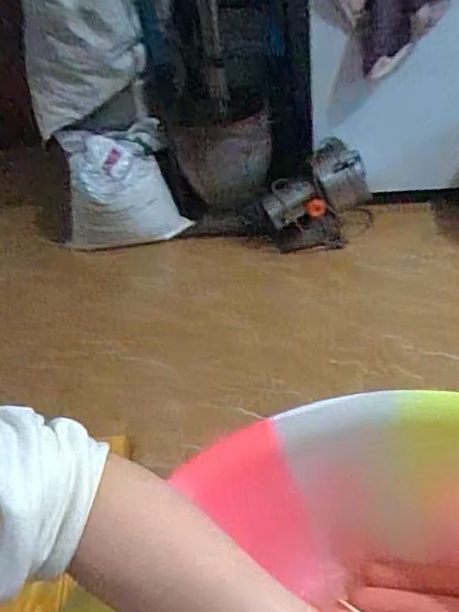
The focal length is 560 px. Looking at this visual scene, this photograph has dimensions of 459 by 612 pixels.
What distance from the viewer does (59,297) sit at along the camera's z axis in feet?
5.97

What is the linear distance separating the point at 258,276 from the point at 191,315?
24.3cm

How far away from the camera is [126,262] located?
189.8cm

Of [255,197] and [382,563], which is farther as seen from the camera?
[255,197]

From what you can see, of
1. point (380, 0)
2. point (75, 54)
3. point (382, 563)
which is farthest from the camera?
point (75, 54)

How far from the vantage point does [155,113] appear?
5.728 feet

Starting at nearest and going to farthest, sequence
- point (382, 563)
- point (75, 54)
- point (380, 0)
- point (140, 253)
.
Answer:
point (382, 563) → point (380, 0) → point (75, 54) → point (140, 253)

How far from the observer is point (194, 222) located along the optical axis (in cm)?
186.1

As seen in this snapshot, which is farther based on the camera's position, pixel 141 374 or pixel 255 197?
pixel 255 197

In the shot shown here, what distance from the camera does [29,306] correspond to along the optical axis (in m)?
1.84

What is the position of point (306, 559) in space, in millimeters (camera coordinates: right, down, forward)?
(66, 219, 468)

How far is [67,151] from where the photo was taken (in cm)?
184.7

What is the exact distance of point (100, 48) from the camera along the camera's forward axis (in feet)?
5.35

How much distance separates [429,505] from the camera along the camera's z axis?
43.0 cm

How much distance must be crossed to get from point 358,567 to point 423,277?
121.4 centimetres

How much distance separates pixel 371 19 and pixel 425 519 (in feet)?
4.75

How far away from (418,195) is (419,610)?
1618 mm

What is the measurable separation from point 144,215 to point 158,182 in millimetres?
115

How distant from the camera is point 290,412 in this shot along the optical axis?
423mm

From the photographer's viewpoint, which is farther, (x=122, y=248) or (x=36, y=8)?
(x=122, y=248)

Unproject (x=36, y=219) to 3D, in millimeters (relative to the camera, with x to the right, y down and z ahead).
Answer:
(-666, -296, 2018)

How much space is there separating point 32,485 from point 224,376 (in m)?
1.25

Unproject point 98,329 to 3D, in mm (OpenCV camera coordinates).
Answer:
(-379, 72, 1650)
